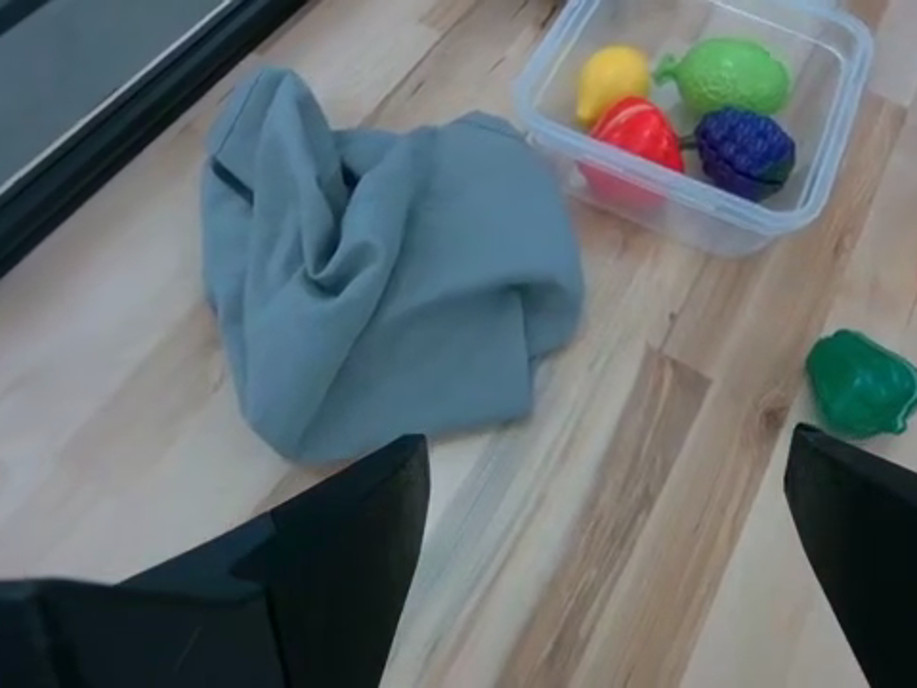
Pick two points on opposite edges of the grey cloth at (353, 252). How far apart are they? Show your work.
True size ~ 18.4 cm
Endpoints: (207, 287), (562, 203)
Size in the image = sqrt((562 - 207)**2 + (287 - 203)**2) = 365 px
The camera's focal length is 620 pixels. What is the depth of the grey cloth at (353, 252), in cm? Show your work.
Depth = focal length * true size / size in the image = 620 * 18.4 / 365 = 31.3 cm
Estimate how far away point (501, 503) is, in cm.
30.1
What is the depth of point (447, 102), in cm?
40.2
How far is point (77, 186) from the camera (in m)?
0.344
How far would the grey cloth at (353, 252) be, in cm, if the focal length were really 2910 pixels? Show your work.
Depth = focal length * true size / size in the image = 2910 * 18.4 / 365 = 146.7 cm
